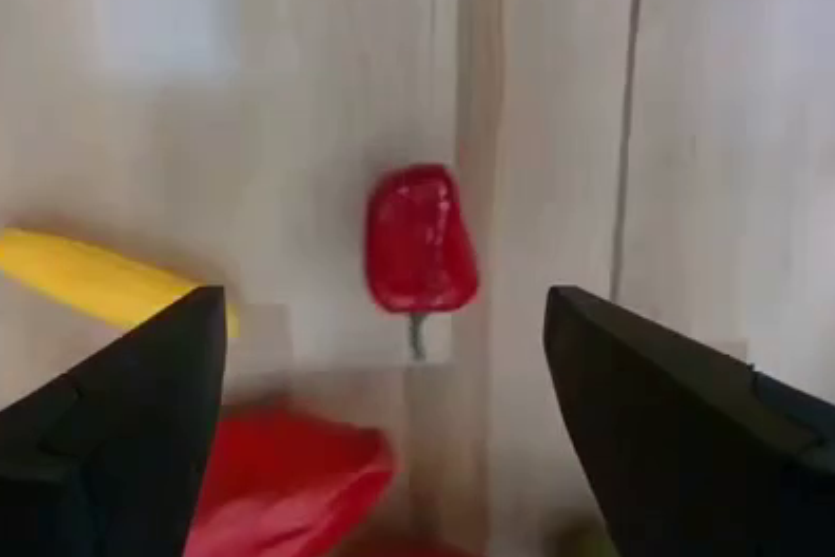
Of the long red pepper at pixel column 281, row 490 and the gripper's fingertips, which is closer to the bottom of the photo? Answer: the long red pepper at pixel column 281, row 490
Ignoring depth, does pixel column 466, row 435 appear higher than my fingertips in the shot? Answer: no
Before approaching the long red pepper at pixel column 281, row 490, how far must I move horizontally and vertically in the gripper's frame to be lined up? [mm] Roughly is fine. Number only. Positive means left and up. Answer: (24, -65)
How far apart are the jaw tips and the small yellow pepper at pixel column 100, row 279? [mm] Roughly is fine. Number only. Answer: 84
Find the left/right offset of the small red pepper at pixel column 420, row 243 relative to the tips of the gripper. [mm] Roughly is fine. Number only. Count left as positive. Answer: -9
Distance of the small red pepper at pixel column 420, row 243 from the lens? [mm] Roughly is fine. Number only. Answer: 156
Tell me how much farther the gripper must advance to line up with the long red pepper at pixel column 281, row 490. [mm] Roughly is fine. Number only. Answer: 33
